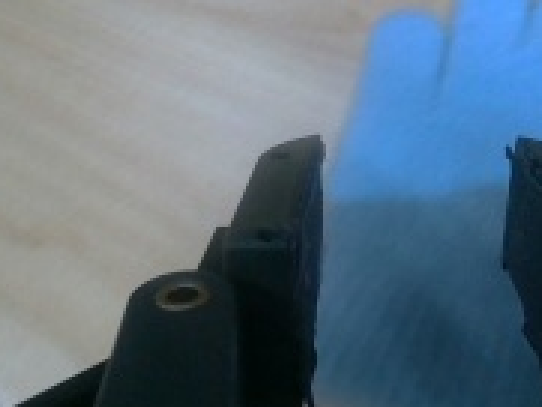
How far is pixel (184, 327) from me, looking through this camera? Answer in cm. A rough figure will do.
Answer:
Approx. 7 cm
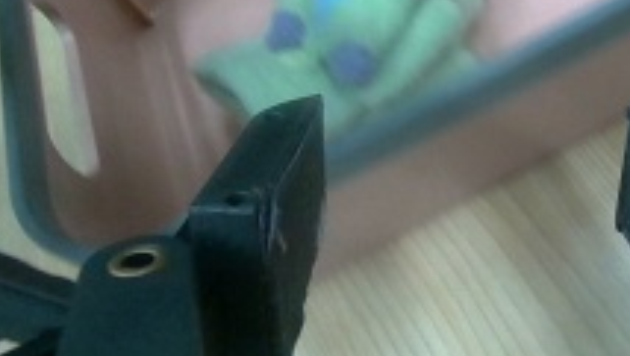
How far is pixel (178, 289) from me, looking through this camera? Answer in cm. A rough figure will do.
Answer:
Approx. 7 cm
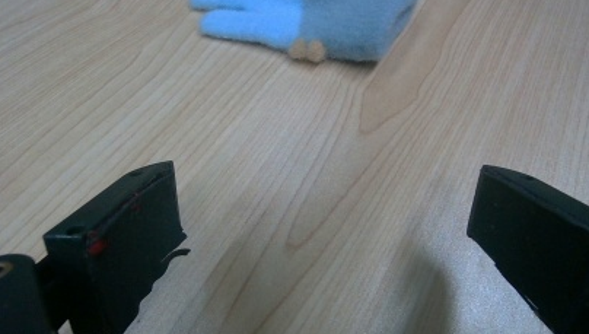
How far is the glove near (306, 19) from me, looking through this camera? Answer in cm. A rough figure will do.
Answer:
Approx. 16 cm
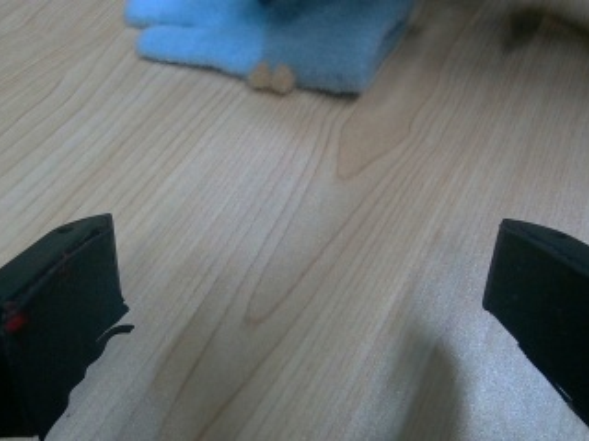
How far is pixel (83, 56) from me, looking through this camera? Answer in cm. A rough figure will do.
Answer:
Approx. 18 cm
